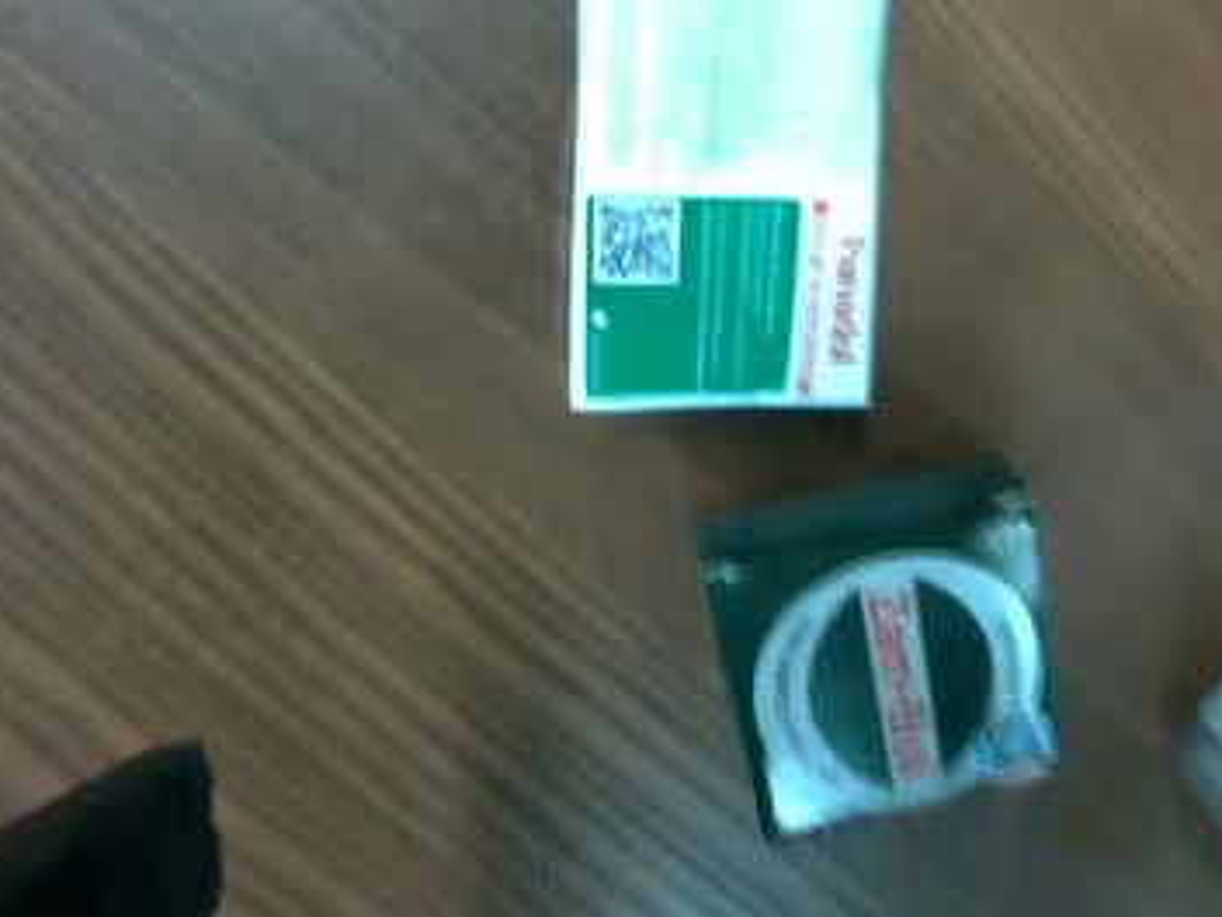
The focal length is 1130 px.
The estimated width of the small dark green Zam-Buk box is 6.0 centimeters.
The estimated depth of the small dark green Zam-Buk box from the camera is 20.2 centimeters.
